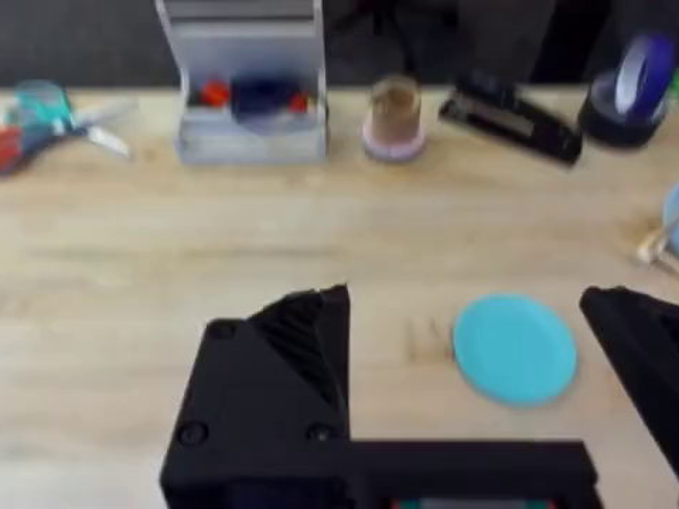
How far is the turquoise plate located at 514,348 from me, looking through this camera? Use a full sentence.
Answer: Seen from the camera, the turquoise plate located at 514,348 lies at a depth of 491 millimetres.
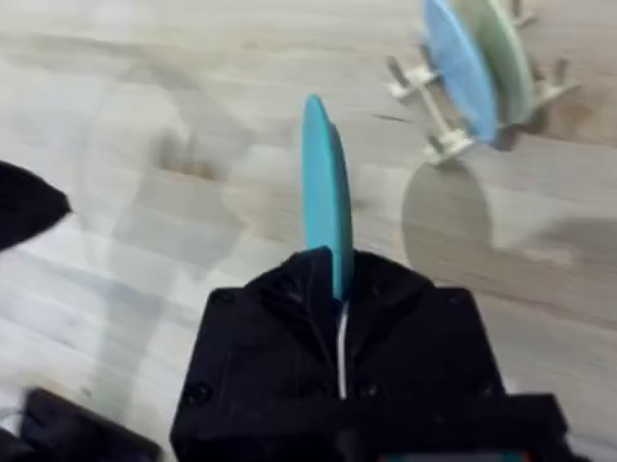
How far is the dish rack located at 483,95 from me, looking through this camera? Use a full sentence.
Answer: Seen from the camera, the dish rack located at 483,95 lies at a depth of 292 millimetres.
